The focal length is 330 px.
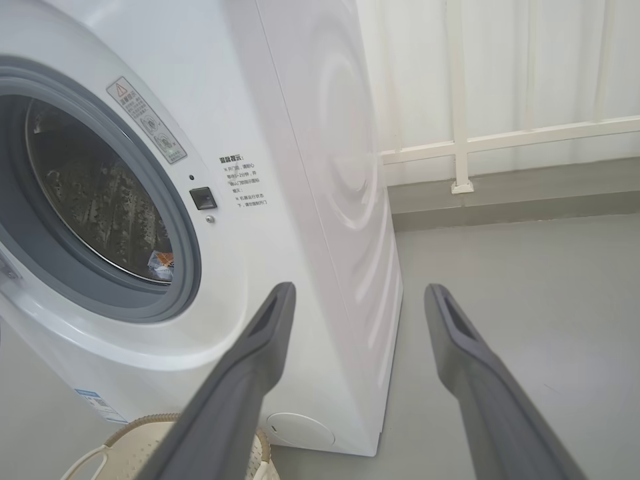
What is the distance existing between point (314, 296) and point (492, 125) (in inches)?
40.25

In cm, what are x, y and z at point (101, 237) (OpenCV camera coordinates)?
(-36.6, -0.4, 57.7)

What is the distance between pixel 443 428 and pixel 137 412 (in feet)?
1.859

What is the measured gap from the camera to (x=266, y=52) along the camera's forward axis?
0.899ft

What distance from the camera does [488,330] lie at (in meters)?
0.661

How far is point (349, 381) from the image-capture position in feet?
1.307

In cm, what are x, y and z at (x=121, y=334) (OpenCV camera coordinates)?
(-30.8, 14.7, 51.9)

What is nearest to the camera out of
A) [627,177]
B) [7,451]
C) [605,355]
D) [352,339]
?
[352,339]

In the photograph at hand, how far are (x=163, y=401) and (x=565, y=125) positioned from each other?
1298mm

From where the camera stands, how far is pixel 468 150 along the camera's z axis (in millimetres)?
1082

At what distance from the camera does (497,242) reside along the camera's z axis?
36.87 inches

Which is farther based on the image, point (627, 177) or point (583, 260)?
point (627, 177)

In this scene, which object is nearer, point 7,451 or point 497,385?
point 497,385

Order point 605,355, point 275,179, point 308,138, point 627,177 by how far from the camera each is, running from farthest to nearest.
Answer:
point 627,177 > point 605,355 > point 308,138 > point 275,179

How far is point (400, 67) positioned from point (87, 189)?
0.950 m

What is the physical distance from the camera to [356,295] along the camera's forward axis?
0.449 metres

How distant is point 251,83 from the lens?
0.256 metres

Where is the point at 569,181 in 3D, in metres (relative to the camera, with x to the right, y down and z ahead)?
(0.818, -0.196, 1.011)

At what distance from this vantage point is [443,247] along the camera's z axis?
99.3 cm

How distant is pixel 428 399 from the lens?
56.0 cm

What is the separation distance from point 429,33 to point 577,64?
0.439 m

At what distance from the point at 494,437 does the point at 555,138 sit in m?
1.225

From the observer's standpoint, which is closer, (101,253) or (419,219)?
(101,253)
